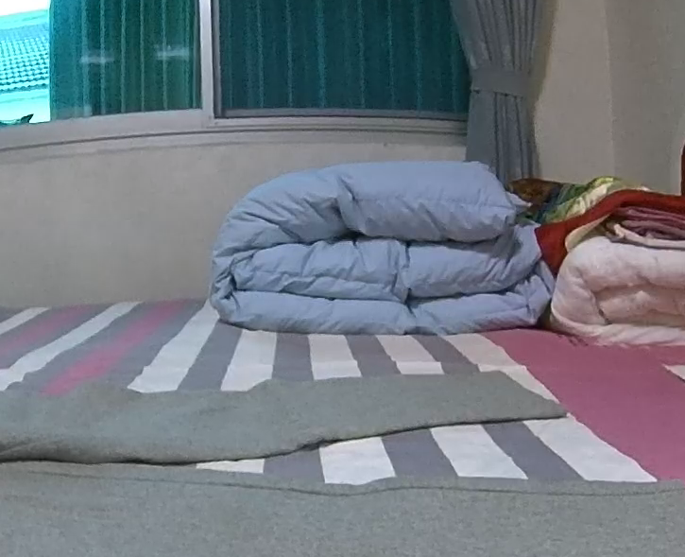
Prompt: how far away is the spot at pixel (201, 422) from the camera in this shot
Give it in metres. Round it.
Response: ~0.6 metres

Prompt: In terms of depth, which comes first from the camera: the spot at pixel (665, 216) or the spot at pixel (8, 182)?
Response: the spot at pixel (665, 216)

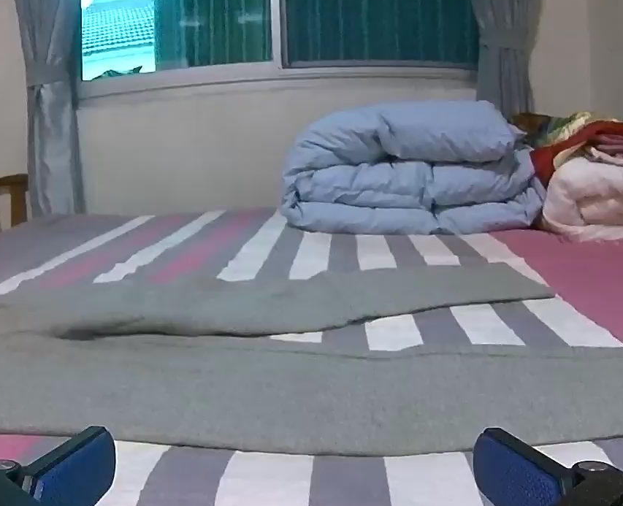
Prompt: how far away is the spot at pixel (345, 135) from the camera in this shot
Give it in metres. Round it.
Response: ~1.1 metres

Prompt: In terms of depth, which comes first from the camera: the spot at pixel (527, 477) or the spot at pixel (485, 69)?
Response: the spot at pixel (527, 477)

